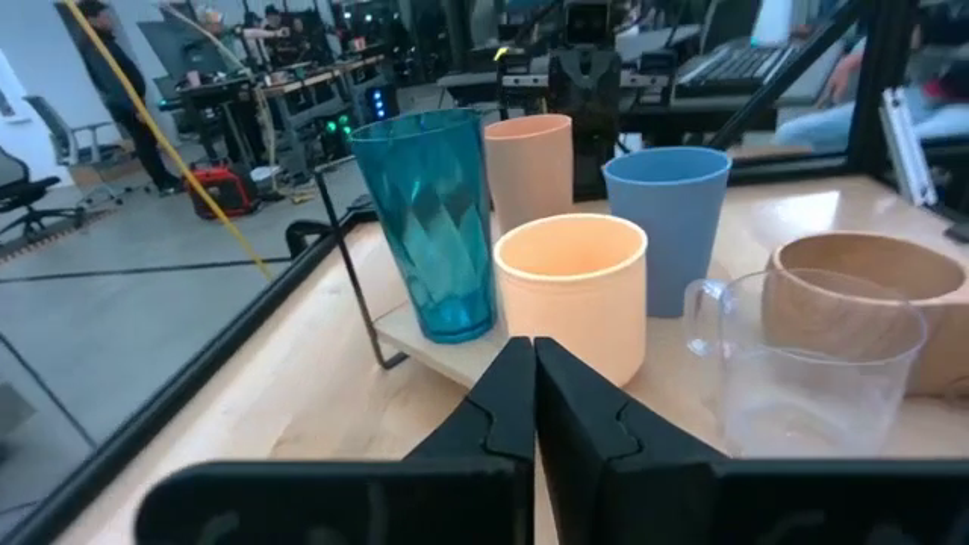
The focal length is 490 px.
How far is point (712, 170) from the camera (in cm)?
33.5
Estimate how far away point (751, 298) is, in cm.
26.4
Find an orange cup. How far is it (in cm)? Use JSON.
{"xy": [570, 258], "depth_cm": 31.5}
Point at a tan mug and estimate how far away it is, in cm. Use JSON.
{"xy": [897, 264], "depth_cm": 28.1}
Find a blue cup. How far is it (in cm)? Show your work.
Pixel: (657, 171)
Edge pixels: (667, 147), (667, 317)
Size in pixels = 317 - 147 = 170 px
True size: about 12.3 cm
Depth = focal length * true size / size in pixels = 490 * 12.3 / 170 = 35.5 cm
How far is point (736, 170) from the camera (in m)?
0.68
